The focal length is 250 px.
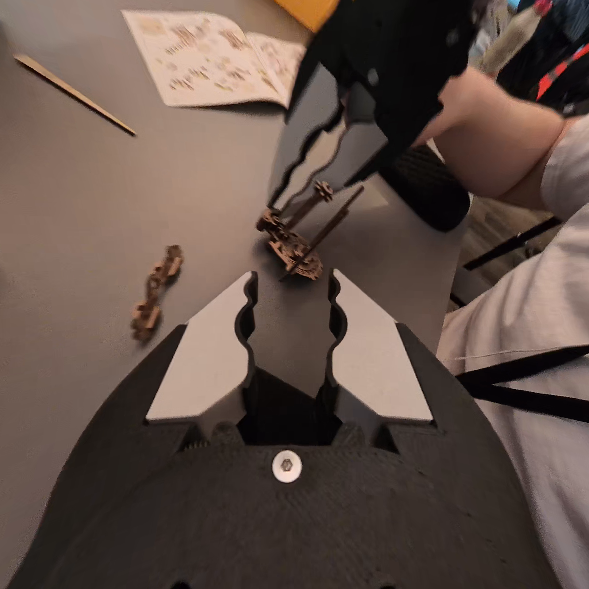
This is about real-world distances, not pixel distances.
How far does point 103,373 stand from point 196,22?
40.9 centimetres

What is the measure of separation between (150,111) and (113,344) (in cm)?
23.0

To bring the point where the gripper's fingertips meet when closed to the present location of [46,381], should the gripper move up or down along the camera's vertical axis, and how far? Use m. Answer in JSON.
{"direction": "down", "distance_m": 0.066}

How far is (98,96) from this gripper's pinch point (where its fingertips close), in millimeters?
258

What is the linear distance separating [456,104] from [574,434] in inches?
10.58

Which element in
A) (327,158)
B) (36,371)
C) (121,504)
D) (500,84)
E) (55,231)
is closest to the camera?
(121,504)

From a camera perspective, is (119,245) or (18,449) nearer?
(18,449)

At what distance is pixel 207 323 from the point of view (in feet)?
0.308

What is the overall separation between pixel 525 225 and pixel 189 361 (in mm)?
2738

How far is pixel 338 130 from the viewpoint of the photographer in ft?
1.144

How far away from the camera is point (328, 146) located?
1.085ft

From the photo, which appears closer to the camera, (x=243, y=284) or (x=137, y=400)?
(x=137, y=400)

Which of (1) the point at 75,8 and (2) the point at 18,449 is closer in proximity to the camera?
(2) the point at 18,449

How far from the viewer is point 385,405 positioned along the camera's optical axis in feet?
0.214

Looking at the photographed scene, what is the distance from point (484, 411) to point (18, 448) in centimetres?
33.6

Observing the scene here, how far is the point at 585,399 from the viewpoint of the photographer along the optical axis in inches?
6.85

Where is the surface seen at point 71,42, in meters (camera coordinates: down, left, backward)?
(-0.243, 0.215, -0.239)

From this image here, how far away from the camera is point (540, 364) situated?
7.74 inches

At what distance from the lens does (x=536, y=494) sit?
0.570ft

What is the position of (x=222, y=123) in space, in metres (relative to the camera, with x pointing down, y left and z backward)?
(-0.190, 0.080, -0.274)

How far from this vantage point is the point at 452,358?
278 millimetres

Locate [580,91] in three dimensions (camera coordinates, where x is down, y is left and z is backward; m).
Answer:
(-1.570, -2.211, -1.912)

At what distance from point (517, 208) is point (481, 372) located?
8.387 feet

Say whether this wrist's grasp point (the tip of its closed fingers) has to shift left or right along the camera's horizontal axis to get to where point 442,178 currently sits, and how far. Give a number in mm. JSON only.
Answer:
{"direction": "right", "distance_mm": 224}

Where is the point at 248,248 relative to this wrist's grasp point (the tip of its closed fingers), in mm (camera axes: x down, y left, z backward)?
(-28, 43, -77)

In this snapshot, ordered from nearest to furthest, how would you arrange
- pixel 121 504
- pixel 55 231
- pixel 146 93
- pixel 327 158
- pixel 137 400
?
pixel 121 504 < pixel 137 400 < pixel 55 231 < pixel 146 93 < pixel 327 158

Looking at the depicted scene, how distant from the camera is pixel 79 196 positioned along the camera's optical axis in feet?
0.626
